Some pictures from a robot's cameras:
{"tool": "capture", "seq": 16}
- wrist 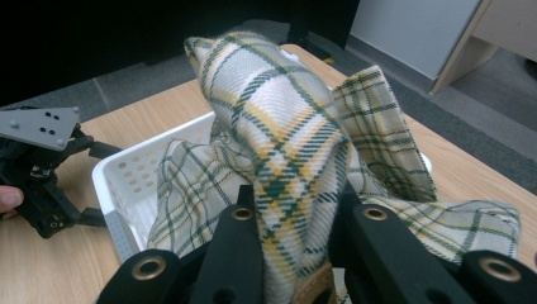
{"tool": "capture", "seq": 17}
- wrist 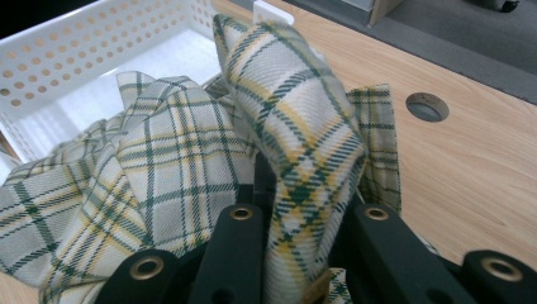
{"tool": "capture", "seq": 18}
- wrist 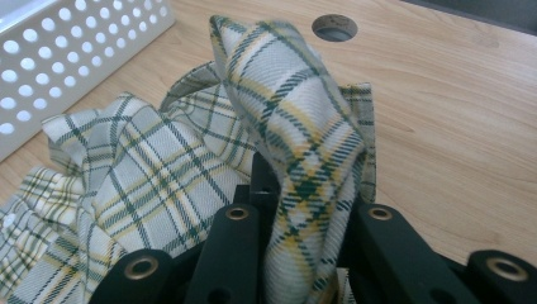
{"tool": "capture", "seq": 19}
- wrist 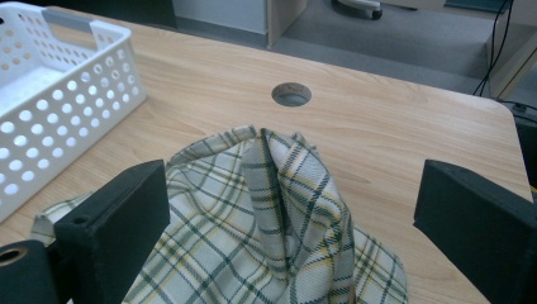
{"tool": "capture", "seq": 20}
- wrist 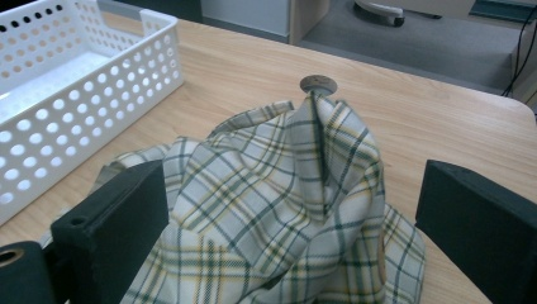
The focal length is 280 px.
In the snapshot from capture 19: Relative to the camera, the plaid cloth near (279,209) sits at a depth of 12.6 cm.
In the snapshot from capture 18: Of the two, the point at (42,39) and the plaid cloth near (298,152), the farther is the point at (42,39).
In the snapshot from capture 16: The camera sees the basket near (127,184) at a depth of 31.2 cm.
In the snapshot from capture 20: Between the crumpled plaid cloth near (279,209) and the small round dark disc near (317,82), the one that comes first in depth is the crumpled plaid cloth.
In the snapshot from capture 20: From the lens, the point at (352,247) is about 13.1 cm away.
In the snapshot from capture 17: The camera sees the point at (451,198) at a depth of 26.2 cm.
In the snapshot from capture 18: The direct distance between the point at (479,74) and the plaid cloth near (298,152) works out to 28.3 cm.
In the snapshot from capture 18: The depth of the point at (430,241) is 18.2 cm.
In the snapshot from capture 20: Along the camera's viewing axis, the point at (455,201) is 7.7 cm out.
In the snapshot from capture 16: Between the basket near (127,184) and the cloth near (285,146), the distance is 29.6 cm.
